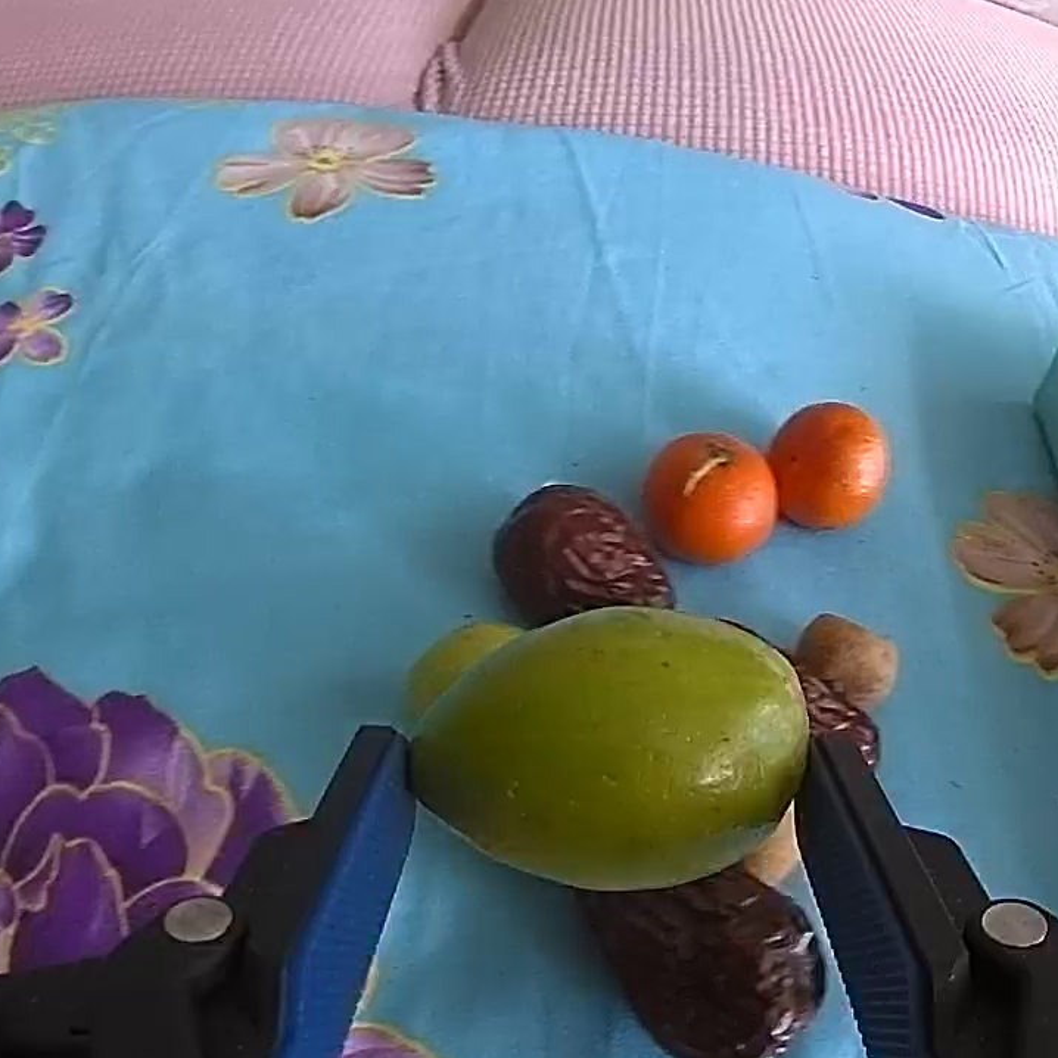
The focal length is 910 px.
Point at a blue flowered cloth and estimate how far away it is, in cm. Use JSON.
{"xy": [2, 550], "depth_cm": 20.5}
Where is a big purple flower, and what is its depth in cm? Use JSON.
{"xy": [27, 843], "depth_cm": 15.8}
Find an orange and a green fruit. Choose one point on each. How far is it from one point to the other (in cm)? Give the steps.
Orange: at (706, 484), depth ≈ 22.8 cm
Green fruit: at (616, 749), depth ≈ 10.4 cm
Difference across the image ≈ 4.3 cm
Depth difference = 22.8 - 10.4 = 12.4 cm
Straight-line distance = √(difference across the image² + depth difference²) = √(4.3² + 12.4²) = 13.1 cm
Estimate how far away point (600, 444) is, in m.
0.263
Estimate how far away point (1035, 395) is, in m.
0.304
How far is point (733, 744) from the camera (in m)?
0.107
